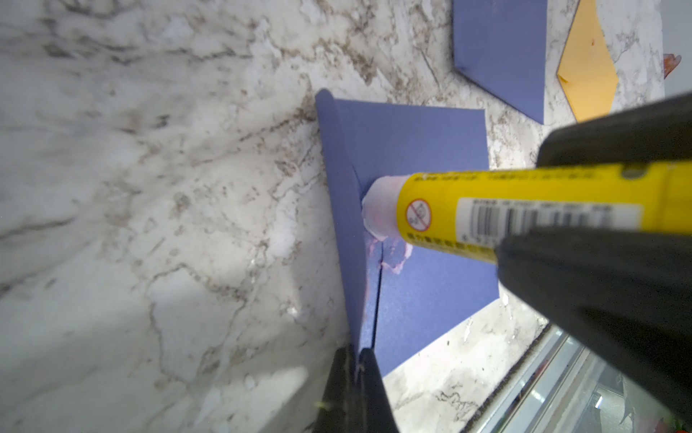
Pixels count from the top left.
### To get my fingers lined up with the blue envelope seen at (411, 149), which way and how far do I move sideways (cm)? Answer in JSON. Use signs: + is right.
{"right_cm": 2.8}

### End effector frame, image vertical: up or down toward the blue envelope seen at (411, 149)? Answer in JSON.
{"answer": "up"}

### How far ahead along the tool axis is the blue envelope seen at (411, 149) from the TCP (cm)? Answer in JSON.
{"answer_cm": 4.9}

